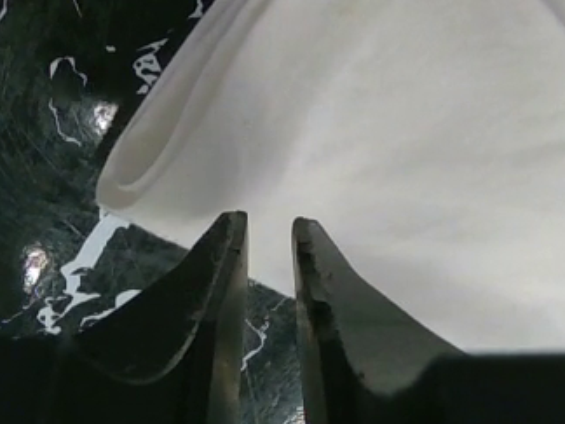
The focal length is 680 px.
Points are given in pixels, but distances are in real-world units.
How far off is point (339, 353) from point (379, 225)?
116mm

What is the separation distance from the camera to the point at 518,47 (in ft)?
0.523

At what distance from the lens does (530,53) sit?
161mm

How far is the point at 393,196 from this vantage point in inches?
7.19

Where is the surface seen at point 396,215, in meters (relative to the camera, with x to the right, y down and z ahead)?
(0.031, 0.001, 0.188)

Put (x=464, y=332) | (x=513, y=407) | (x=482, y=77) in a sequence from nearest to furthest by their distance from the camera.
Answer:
(x=513, y=407), (x=482, y=77), (x=464, y=332)

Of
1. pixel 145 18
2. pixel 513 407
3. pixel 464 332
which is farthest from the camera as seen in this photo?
pixel 464 332

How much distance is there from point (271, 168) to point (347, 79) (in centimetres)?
2.9

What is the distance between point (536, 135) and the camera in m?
0.176

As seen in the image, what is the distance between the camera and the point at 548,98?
0.170 m

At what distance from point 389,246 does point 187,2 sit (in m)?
0.092

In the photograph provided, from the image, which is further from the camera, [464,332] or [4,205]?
[464,332]

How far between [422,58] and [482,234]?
65 mm

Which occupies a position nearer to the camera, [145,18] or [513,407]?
[513,407]

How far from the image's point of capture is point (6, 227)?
16.6 centimetres

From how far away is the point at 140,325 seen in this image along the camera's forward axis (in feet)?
0.280

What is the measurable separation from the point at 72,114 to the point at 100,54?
16 millimetres

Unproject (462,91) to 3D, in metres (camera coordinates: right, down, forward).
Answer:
(0.044, -0.029, 0.164)

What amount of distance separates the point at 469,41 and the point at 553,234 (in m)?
0.076

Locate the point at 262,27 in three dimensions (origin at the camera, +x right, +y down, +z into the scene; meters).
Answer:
(-0.004, -0.039, 0.142)

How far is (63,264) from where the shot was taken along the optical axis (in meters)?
0.178

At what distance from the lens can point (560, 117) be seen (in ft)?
0.573
